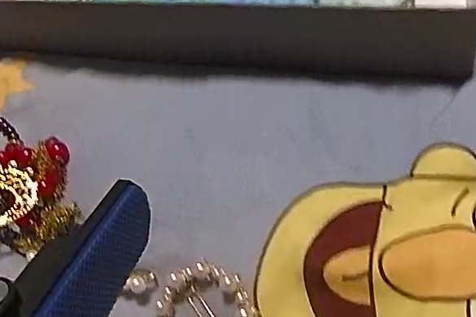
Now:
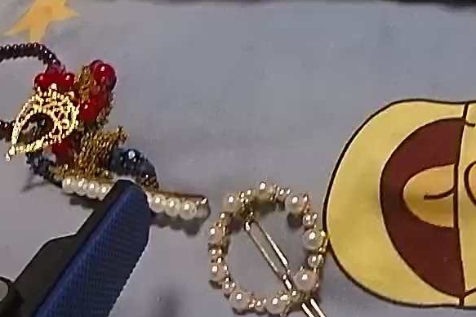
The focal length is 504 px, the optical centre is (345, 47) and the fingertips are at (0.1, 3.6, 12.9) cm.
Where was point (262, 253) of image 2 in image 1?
out of view
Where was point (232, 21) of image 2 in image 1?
[173, 101]
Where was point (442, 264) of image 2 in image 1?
out of view
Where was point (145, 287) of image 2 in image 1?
out of view
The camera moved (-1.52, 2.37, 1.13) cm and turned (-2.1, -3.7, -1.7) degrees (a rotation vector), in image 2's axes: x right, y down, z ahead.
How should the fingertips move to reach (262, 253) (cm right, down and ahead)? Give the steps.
In image 1: out of view, so can't triangulate
Estimated depth: about 13.7 cm
Right of the camera: about -2.4 cm
Down from the camera: about 6.0 cm
Offset = (right, down, depth) - fingertips = (-2.4, 6.0, 13.7) - (0.1, 3.6, 12.9) = (-2.5, 2.4, 0.8) cm
Would the fingertips close on that exact spot? no
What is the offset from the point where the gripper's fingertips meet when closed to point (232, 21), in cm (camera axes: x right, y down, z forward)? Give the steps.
In image 1: (173, 101)
Lens distortion: small
Corrected for the turn = (173, 101) rotated by (2.1, 3.7, 1.7) degrees = (208, 77)
Parallax in y = 77 - 21 = 56 px
Pixels from centre = 77 - 47 = 30 px
Depth = (focal length * move down - pixels from centre * move ahead) / parallax = (504 * 2.37 - 30 * 1.13) / 56 = (1194.48 - 33.9) / 56 = 1160.58 / 56 = 20.7 cm
Right of the camera = (x - centre x) * depth / focal length = (232 - 345) * 20.7 / 504 = -4.6 cm
Down from the camera = (y - centre y) * depth / focal length = (21 - 47) * 20.7 / 504 = -1.1 cm
Offset = (right, down, depth) - fingertips = (-4.6, -1.1, 20.7) - (0.1, 3.6, 12.9) = (-4.7, -4.7, 7.8) cm
Would the fingertips close on that exact spot? no
